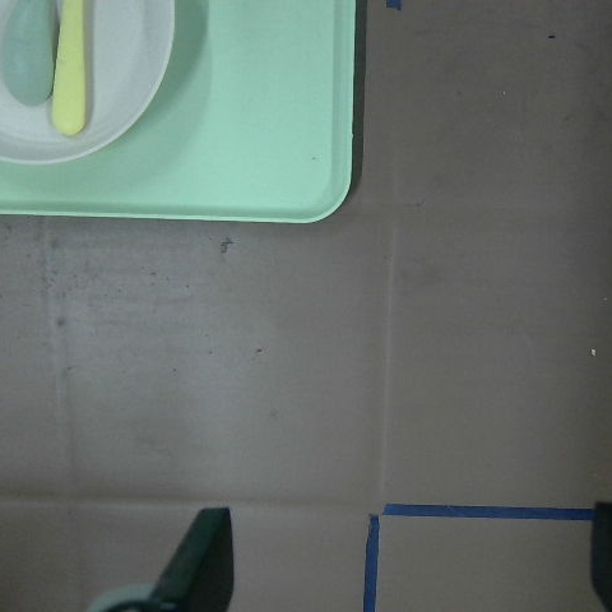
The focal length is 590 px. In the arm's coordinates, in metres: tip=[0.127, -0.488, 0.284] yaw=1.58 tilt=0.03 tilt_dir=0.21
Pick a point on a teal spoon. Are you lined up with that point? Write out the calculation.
Teal spoon: at (28, 41)
Going straight down, the gripper lands at: (381, 334)
Error right in the image ≈ -0.232 m
Error up in the image ≈ 0.207 m
Image right, in the arm's axes = (cos(yaw), sin(yaw)) = (cos(1.58), sin(1.58)) = (-0.009, 1.000)
Image up, in the arm's axes = (-sin(yaw), cos(yaw)) = (-1.000, -0.009)
Move = error right × image right + error up × image up = -0.232 × (-0.009, 1.000) + 0.207 × (-1.000, -0.009) = (-0.205, -0.234) m
New position = tip + move = (0.127, -0.488) + (-0.205, -0.234) = (-0.078, -0.722) m
Distance to move = √((-0.205)² + (-0.234)²) = 0.311 m
Lined up (within 0.02 m)? 0.311 ≥ 0.02, so no
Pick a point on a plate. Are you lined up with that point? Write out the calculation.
Plate: at (130, 32)
Going straight down, the gripper lands at: (381, 334)
Error right in the image ≈ -0.164 m
Error up in the image ≈ 0.212 m
Image right, in the arm's axes = (cos(yaw), sin(yaw)) = (cos(1.58), sin(1.58)) = (-0.009, 1.000)
Image up, in the arm's axes = (-sin(yaw), cos(yaw)) = (-1.000, -0.009)
Move = error right × image right + error up × image up = -0.164 × (-0.009, 1.000) + 0.212 × (-1.000, -0.009) = (-0.211, -0.166) m
New position = tip + move = (0.127, -0.488) + (-0.211, -0.166) = (-0.084, -0.654) m
Distance to move = √((-0.211)² + (-0.166)²) = 0.268 m
Lined up (within 0.02 m)? 0.268 ≥ 0.02, so no
